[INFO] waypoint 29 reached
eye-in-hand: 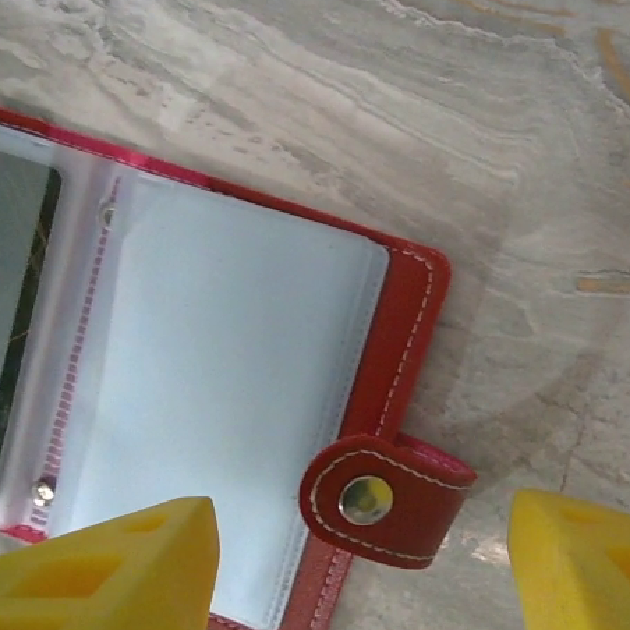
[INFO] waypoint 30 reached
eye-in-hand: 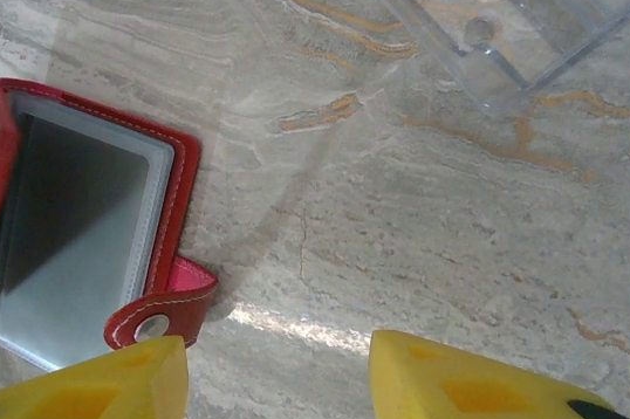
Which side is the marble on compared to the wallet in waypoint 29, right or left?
right
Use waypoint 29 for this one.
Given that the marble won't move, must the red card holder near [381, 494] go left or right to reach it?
right
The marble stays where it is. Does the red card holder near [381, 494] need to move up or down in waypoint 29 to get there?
up
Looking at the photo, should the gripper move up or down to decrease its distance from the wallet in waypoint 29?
up
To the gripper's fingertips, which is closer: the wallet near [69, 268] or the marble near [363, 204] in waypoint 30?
marble
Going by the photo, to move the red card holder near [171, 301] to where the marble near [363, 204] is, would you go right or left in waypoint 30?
right
